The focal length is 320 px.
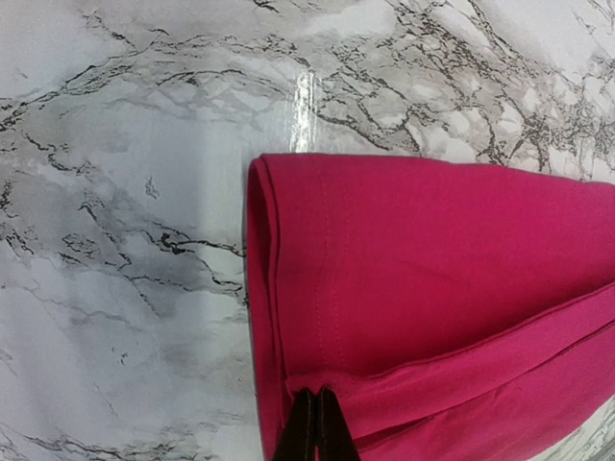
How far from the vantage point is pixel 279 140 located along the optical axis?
109mm

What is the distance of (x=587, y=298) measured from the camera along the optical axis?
0.164 meters

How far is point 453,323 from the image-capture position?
137mm

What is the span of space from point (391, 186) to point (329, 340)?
0.063 m

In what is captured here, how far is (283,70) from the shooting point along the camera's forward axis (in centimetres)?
10.5

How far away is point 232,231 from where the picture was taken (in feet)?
0.361

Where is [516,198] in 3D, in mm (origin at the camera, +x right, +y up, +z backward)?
(100, 19, -138)

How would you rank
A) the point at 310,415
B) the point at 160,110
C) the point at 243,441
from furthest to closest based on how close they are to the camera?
the point at 243,441
the point at 160,110
the point at 310,415

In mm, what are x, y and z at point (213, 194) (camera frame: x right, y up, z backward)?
(-34, 15, -106)

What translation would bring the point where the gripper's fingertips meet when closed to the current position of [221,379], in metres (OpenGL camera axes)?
(-0.038, -0.004, -0.024)

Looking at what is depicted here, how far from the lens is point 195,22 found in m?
0.094

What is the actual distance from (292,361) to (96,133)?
0.112m

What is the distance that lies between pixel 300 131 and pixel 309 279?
53mm

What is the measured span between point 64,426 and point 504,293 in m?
0.225

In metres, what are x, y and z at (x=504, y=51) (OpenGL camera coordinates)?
(0.098, 0.095, -0.128)

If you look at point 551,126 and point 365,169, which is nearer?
point 365,169

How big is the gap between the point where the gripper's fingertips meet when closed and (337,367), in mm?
32

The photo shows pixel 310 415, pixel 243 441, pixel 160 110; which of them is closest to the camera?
pixel 310 415

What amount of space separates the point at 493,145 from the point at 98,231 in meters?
0.170

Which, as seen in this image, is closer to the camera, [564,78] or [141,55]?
[141,55]

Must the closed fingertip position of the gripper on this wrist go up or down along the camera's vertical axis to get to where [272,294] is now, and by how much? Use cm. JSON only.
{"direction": "up", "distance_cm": 3.3}

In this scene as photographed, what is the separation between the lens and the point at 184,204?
0.104 metres

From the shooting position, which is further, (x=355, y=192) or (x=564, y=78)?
(x=564, y=78)

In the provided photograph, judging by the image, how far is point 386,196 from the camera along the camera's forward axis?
118 mm

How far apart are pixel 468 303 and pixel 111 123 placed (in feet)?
0.543

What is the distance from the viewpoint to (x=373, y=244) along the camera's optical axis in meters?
0.120

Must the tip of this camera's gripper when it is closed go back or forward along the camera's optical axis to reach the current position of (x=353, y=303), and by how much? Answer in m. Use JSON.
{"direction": "forward", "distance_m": 0.030}
